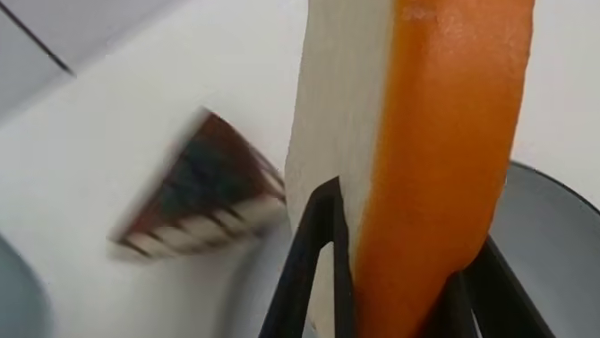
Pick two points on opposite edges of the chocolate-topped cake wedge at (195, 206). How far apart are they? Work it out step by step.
Actual span ≈ 5.9 cm
Edges: (159, 180), (242, 240)
Apparent span = √((242 − 159)² + (240 − 180)²) = 102 px
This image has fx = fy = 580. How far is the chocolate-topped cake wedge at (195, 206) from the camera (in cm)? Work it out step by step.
Distance from the camera = focal length × actual span / apparent span = 580 × 5.9 / 102 = 33.5 cm
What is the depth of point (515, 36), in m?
0.080
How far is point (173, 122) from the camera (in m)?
0.390
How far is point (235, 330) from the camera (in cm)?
31.3
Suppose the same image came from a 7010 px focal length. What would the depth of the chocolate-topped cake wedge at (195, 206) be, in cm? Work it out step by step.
Distance from the camera = focal length × actual span / apparent span = 7010 × 5.9 / 102 = 405.5 cm
